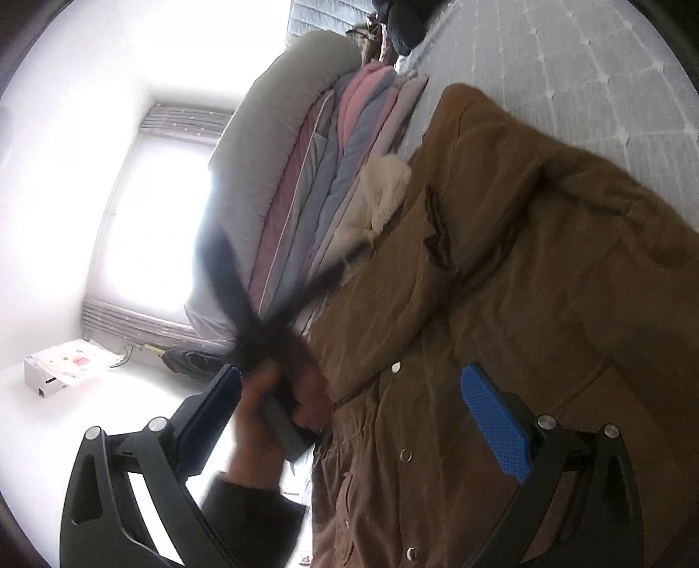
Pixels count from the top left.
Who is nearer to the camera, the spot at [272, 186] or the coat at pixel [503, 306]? The coat at pixel [503, 306]
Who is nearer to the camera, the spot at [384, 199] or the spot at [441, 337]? The spot at [441, 337]
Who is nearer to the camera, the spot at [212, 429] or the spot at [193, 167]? The spot at [212, 429]
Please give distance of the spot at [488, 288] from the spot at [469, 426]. About 12.6 cm
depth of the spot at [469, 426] About 20.0 cm
